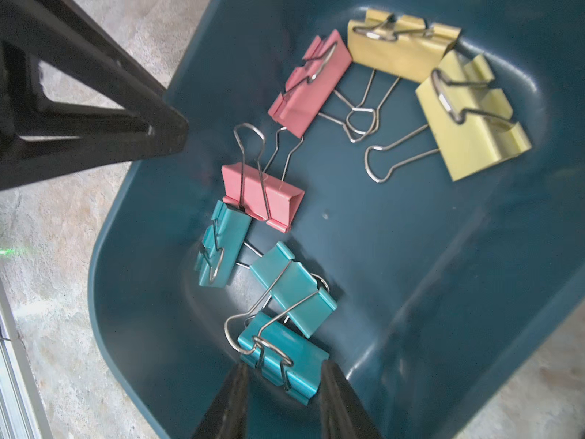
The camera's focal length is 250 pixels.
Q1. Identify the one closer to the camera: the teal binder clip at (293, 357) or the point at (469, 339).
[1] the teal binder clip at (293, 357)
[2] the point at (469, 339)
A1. [2] the point at (469, 339)

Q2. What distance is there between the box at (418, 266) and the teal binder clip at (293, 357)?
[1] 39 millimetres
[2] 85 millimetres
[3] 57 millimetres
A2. [2] 85 millimetres

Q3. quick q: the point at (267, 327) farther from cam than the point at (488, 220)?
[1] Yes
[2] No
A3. [1] Yes

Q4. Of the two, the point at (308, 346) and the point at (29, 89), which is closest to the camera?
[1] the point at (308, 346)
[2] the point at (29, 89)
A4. [2] the point at (29, 89)

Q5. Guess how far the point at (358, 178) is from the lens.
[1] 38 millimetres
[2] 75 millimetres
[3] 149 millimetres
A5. [3] 149 millimetres

